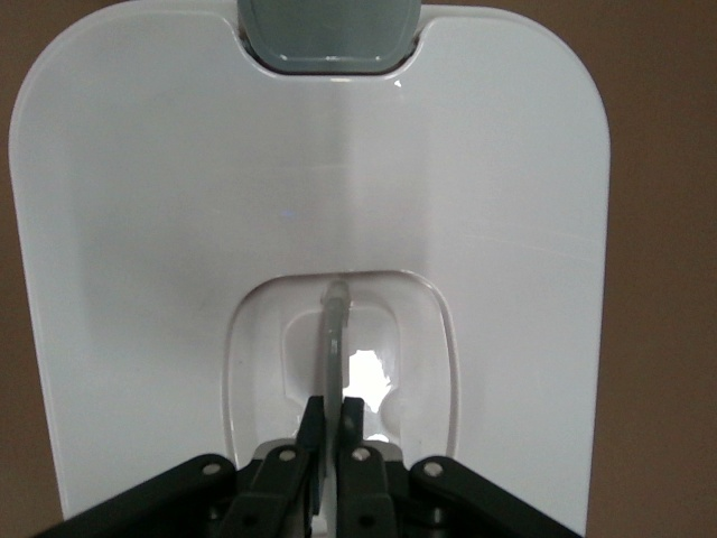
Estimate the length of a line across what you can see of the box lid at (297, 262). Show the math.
Physical size ≈ 23.4 cm
Endpoints: (22, 253), (603, 272)
Size in pixels = √((603 - 22)² + (272 - 253)²) = 581 px
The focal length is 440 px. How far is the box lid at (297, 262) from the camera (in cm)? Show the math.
Distance = focal length · physical size / size in pixels = 440 · 23.4 / 581 = 17.7 cm
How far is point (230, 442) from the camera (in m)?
0.183
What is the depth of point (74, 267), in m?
0.166
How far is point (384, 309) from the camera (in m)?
0.182
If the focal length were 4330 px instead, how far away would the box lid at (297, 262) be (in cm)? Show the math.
Distance = focal length · physical size / size in pixels = 4330 · 23.4 / 581 = 174.4 cm
